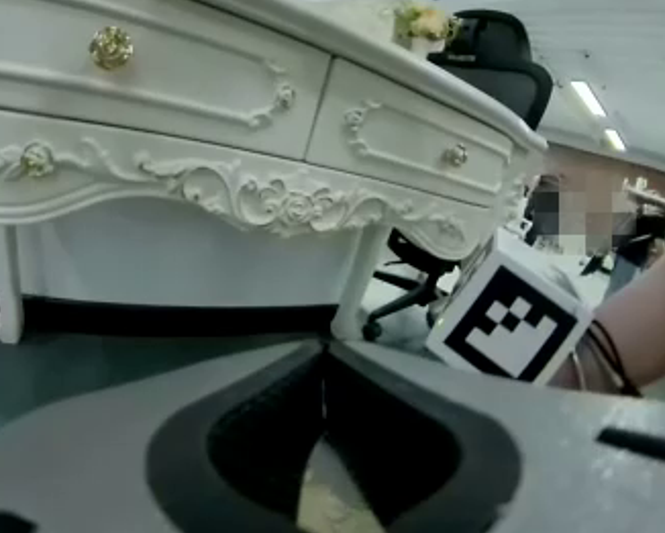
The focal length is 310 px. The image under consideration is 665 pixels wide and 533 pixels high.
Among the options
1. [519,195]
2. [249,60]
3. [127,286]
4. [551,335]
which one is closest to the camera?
[551,335]

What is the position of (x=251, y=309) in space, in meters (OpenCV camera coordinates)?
(-0.231, 0.128, 0.891)

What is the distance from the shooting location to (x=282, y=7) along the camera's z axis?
19.9 centimetres

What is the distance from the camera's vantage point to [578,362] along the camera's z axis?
0.164m

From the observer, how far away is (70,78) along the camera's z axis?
0.513 feet

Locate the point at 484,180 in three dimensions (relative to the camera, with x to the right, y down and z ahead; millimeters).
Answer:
(238, -124, 434)

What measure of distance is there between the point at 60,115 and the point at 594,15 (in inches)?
136.45

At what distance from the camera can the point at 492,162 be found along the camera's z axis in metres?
0.423

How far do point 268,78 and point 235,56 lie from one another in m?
0.037

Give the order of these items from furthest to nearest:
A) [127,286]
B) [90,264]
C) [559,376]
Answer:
[127,286]
[90,264]
[559,376]

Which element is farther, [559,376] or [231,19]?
[231,19]

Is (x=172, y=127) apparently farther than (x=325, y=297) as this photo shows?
No

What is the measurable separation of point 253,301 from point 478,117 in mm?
743

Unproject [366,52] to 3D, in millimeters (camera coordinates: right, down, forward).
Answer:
(35, -215, 259)

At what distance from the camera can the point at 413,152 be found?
0.362m

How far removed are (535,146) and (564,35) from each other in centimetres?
350.3

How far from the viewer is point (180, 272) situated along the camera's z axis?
2.428ft

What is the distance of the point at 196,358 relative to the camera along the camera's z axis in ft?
2.580

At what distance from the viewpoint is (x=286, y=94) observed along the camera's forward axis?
25.8 centimetres

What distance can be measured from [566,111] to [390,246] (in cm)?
469.1

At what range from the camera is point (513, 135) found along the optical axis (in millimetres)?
416

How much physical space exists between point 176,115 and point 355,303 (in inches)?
33.05

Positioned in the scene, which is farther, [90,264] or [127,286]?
[127,286]
